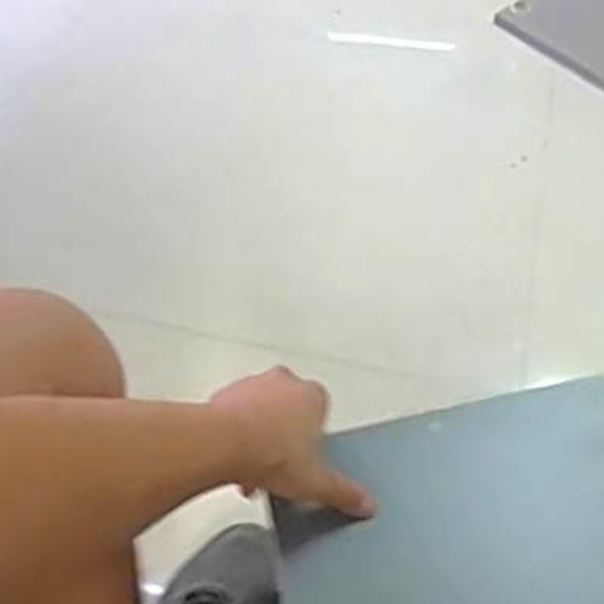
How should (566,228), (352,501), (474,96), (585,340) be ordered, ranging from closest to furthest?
1. (352,501)
2. (585,340)
3. (566,228)
4. (474,96)

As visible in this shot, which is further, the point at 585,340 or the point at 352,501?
the point at 585,340

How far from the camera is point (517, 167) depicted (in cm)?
128.3

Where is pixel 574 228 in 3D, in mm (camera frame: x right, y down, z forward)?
(377, -102, 1218)

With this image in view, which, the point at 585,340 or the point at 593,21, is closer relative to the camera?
the point at 585,340

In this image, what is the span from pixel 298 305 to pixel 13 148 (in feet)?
2.680

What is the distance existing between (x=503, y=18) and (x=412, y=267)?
564mm

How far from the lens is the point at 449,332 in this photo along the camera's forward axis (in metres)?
1.125

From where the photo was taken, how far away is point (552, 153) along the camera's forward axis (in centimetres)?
129.7

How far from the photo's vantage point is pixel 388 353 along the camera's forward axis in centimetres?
112.7

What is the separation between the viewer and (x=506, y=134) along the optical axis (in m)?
1.310

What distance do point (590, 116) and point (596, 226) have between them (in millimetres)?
208

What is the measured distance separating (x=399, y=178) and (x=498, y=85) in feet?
0.869

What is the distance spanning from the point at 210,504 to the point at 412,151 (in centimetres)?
56.7

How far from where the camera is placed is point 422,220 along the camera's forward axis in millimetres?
1212

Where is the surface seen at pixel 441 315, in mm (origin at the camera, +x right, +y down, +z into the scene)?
(178, 17, 1138)

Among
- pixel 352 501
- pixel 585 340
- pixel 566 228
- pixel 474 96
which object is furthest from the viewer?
pixel 474 96

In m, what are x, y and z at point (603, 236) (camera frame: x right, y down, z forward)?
(0.415, -0.091, 1.214)

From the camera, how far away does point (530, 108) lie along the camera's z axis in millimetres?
1335

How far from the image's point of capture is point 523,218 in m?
1.223

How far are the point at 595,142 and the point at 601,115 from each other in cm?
5.6

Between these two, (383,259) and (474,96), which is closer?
(383,259)

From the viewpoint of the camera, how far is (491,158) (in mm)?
1278
